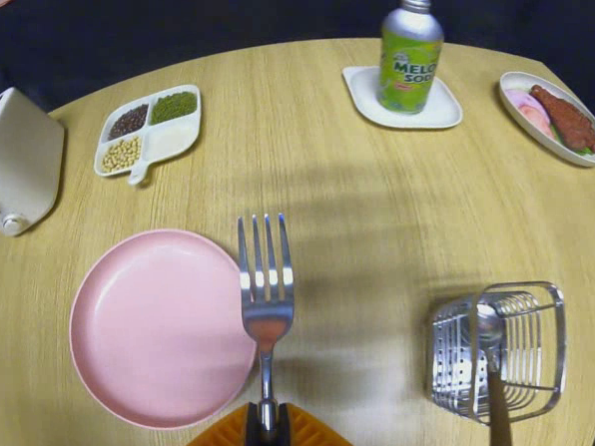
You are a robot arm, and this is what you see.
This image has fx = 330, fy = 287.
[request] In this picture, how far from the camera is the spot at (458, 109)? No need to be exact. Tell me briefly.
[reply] 36 cm, roughly.
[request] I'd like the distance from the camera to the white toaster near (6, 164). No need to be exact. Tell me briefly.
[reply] 28 cm or so.
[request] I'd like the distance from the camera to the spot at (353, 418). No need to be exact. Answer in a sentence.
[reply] That's 22 cm.
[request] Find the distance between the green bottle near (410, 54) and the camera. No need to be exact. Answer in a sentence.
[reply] Its depth is about 28 cm.
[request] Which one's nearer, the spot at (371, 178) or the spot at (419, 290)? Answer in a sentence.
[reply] The spot at (419, 290) is closer.
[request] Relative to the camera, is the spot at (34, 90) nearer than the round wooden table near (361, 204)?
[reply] no
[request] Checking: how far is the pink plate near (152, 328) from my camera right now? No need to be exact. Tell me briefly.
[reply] Somewhere near 27 cm.
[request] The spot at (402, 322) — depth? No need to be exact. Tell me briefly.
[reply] 26 cm from the camera.
